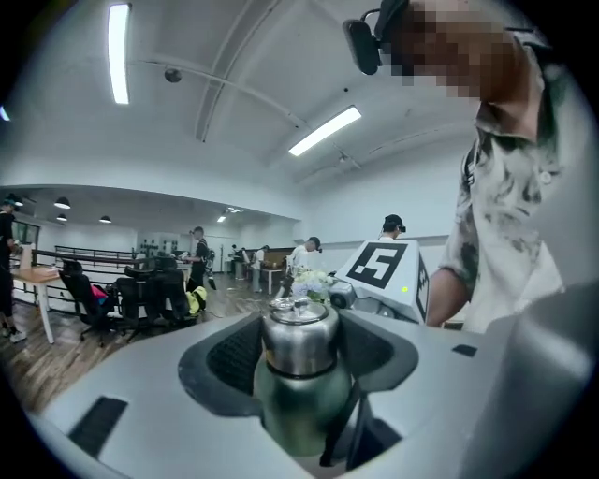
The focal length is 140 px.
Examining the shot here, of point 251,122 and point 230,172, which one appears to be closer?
point 251,122

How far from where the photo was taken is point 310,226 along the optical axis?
4128mm

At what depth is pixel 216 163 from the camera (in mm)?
2633

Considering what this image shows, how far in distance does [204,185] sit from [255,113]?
1711 mm

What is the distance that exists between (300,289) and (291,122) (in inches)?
114.92

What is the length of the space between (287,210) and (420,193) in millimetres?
3111

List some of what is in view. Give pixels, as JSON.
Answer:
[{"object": "steel lid", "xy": [300, 336]}]

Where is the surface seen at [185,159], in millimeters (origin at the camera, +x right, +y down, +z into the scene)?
(-2342, -1674, 2206)

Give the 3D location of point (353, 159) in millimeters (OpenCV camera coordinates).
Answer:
(1211, -1844, 2842)

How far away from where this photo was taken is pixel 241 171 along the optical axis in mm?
3019

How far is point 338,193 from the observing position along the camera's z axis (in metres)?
3.447

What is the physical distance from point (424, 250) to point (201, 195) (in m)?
4.415

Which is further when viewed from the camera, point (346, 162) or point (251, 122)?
point (346, 162)

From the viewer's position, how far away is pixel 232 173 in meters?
2.873

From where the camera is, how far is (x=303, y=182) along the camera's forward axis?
4037 mm

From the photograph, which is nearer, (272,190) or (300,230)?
(272,190)

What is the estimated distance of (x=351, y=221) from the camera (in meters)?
3.174

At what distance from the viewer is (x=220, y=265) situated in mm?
5459
